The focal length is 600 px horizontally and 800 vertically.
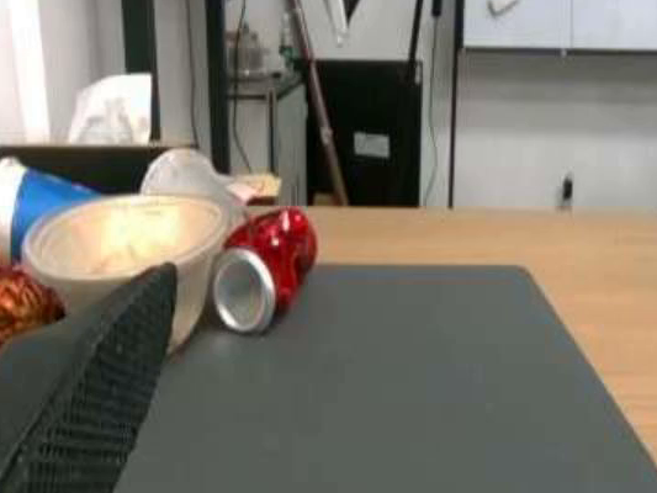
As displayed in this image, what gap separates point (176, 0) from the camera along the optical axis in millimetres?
1167

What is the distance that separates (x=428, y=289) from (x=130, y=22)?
24.95 inches

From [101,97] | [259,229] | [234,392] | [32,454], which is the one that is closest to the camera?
[32,454]

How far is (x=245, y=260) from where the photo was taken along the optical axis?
0.468 metres

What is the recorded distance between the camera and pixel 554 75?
2.805 meters

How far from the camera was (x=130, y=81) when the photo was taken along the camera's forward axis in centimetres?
78.9

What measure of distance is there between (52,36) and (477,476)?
0.787 metres

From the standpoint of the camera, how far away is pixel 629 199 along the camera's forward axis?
291.1 cm

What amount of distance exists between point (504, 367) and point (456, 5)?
225.9cm

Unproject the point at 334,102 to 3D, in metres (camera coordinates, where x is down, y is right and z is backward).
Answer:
(-0.495, 0.035, -2.784)

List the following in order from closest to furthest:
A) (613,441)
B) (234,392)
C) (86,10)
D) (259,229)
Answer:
(613,441) < (234,392) < (259,229) < (86,10)

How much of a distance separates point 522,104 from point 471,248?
2353 millimetres

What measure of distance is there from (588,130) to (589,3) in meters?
0.580

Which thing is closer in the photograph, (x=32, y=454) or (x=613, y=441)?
(x=32, y=454)

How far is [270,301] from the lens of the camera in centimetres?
47.4

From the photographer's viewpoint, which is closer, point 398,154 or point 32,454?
point 32,454

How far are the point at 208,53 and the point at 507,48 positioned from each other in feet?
4.977

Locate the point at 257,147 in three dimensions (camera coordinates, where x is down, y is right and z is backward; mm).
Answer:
(-225, -212, -1848)

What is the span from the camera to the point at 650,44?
2421mm

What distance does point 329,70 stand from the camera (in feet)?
9.039

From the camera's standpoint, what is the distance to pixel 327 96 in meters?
2.783

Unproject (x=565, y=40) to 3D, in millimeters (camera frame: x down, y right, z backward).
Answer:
(-648, 992, -2451)

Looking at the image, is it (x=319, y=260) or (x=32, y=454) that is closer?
(x=32, y=454)
